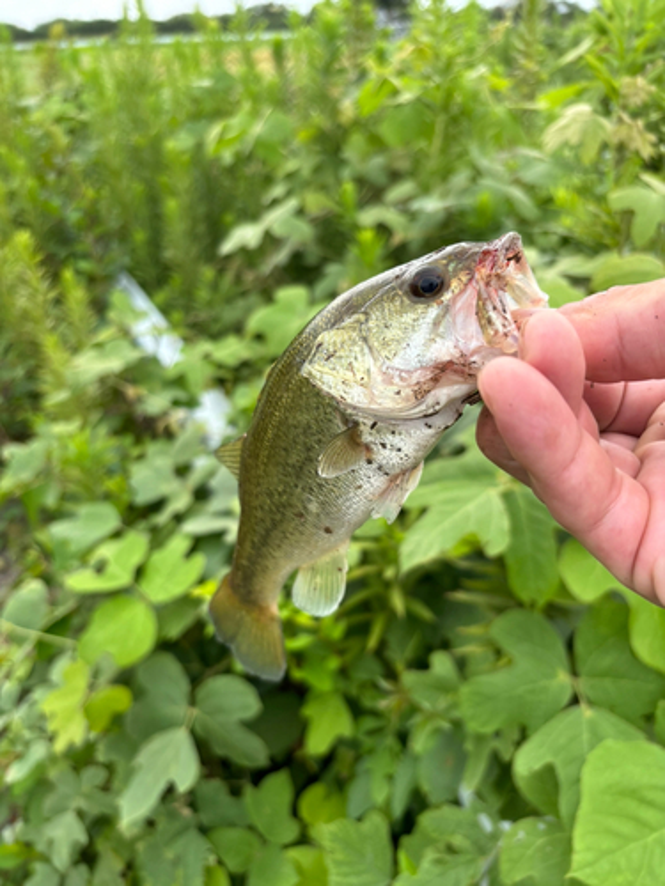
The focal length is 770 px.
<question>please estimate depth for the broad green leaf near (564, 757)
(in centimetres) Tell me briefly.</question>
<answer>Depth: 41.5 cm.</answer>
